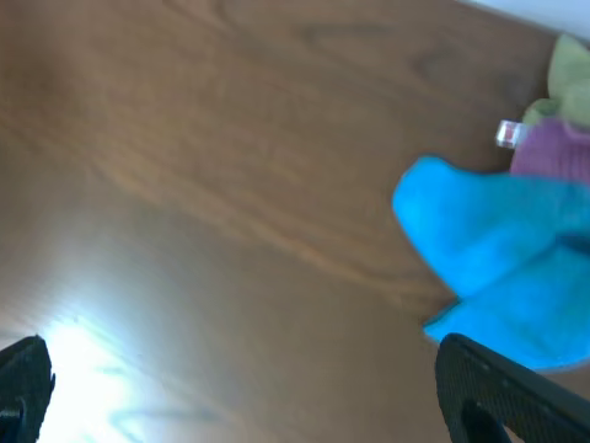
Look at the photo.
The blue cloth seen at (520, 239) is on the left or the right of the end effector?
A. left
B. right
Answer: B
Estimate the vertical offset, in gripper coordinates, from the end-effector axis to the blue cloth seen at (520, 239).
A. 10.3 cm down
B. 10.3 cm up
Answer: A
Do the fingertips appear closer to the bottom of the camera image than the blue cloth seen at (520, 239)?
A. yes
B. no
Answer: A
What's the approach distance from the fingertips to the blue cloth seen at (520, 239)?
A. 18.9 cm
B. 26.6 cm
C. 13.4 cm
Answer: B
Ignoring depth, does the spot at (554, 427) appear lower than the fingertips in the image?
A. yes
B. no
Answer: A
